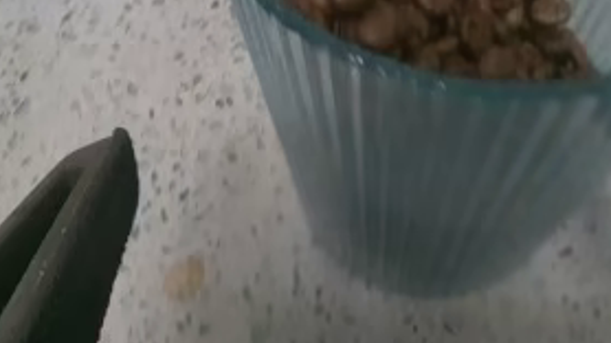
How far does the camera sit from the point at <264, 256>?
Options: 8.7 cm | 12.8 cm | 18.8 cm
18.8 cm
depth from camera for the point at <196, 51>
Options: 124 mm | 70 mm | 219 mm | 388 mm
219 mm
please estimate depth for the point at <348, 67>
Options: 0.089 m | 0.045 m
0.089 m
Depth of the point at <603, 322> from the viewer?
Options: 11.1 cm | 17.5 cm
17.5 cm
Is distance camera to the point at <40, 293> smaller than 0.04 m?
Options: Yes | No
No
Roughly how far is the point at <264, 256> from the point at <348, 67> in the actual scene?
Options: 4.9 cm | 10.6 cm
10.6 cm
